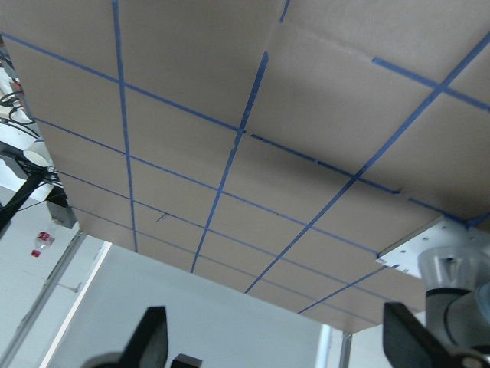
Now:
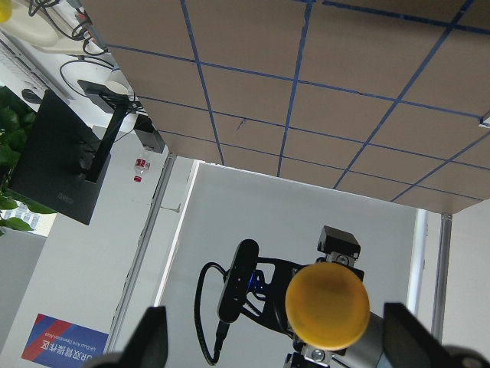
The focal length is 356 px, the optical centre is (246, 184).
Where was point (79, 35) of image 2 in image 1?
[8, 102]
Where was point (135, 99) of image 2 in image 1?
[54, 171]
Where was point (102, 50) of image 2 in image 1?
[29, 120]
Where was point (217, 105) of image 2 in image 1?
[140, 196]
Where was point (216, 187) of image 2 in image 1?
[125, 269]
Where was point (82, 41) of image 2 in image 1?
[10, 108]
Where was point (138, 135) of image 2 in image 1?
[49, 206]
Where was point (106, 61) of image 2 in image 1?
[31, 130]
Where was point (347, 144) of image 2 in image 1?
[261, 254]
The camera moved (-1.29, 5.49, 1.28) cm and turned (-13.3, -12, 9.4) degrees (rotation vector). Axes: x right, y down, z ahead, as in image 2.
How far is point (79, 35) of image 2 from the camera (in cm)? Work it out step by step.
Same point in image 1: (8, 102)
Lens distortion: small
Without the rotation = (8, 102) rotated by (13.3, 12, -9.4) degrees = (76, 58)
Disparity in y = 58 - 35 = 23 px
Pixels from centre = 58 - 184 = -126 px
Depth = (focal length * move down - pixels from centre * move ahead) / disparity = (356 * 5.49 - (-126) * 1.28) / 23 = (1954.44 - (-161.28)) / 23 = 2115.72 / 23 = 92.0 cm
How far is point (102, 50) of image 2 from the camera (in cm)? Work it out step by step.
Same point in image 1: (29, 120)
Lens distortion: small
Without the rotation = (29, 120) rotated by (13.3, 12, -9.4) degrees = (99, 71)
Disparity in y = 71 - 50 = 21 px
Pixels from centre = 71 - 184 = -113 px
Depth = (focal length * move down - pixels from centre * move ahead) / disparity = (356 * 5.49 - (-113) * 1.28) / 21 = (1954.44 - (-144.64)) / 21 = 2099.08 / 21 = 100.0 cm
